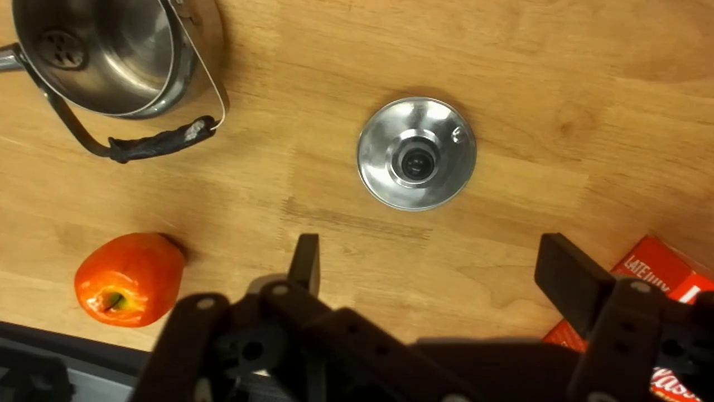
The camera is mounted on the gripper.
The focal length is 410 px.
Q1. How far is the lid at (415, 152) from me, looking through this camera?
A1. 32.3 centimetres

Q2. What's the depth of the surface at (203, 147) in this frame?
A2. 35.3 centimetres

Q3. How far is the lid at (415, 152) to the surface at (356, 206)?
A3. 7.7 centimetres

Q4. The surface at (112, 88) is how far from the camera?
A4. 31.3 centimetres

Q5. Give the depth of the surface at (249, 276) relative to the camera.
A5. 40.9 centimetres

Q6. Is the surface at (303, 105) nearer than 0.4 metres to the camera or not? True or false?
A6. true

